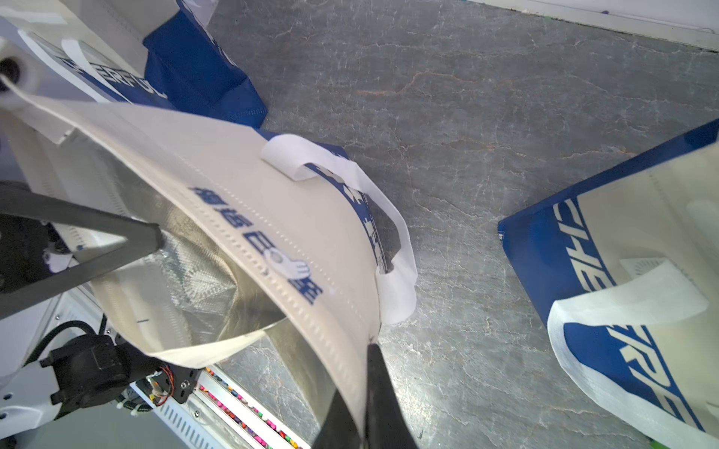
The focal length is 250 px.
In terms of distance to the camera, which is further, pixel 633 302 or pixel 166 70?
pixel 166 70

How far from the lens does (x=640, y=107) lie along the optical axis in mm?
337

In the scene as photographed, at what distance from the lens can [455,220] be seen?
1.230 feet

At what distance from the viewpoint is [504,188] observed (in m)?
0.364

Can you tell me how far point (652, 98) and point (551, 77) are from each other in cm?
12.3

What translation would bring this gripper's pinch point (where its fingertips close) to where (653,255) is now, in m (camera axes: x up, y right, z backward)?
(0.030, 0.169, -0.051)

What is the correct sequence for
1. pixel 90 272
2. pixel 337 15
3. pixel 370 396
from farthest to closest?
1. pixel 337 15
2. pixel 90 272
3. pixel 370 396

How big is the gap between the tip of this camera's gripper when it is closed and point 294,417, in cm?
40.0

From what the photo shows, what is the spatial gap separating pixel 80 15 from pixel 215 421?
53.4 centimetres

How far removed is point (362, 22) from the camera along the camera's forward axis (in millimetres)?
458

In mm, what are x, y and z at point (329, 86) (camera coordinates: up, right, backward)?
(222, -58, -457)

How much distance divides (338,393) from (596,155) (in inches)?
17.49

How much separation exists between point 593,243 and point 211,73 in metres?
0.491

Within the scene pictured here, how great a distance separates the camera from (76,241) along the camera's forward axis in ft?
0.475

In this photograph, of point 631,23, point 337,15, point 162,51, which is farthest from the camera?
point 337,15

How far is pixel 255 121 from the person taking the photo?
1.528 ft

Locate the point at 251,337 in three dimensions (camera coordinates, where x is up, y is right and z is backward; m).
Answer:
(-0.070, -0.070, -0.160)

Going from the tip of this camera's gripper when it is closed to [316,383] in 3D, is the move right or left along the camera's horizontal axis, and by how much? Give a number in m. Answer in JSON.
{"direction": "left", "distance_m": 0.026}

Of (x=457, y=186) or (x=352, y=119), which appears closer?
(x=457, y=186)

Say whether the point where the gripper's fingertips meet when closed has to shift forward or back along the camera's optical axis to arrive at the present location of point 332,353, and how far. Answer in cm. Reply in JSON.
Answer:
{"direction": "back", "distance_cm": 2.7}

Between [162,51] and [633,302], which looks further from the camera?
[162,51]

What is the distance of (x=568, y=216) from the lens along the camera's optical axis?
7.79 inches

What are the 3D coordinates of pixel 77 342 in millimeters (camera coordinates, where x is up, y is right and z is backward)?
(-171, -418, -370)

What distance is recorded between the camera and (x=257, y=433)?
1.339 feet

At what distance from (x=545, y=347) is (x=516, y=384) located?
0.059 m

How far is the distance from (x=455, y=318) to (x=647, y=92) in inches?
15.19

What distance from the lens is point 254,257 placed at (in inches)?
2.80
